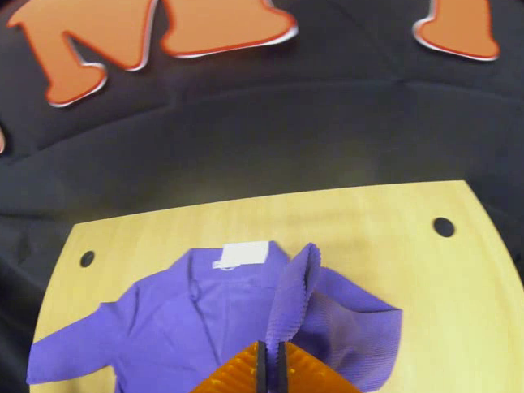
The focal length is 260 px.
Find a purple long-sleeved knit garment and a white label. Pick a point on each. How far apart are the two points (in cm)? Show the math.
Purple long-sleeved knit garment: pixel (195, 326), depth ≈ 42.0 cm
White label: pixel (242, 252), depth ≈ 50.6 cm
Offset across the image ≈ 16.0 cm
Depth offset = 50.6 − 42.0 = 8.6 cm
Total distance = √(offset across the image² + depth offset²) = √(16.0² + 8.6²) = 18.2 cm
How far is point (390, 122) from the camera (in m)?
0.354
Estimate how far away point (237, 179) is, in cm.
51.8
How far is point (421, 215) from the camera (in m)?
0.492
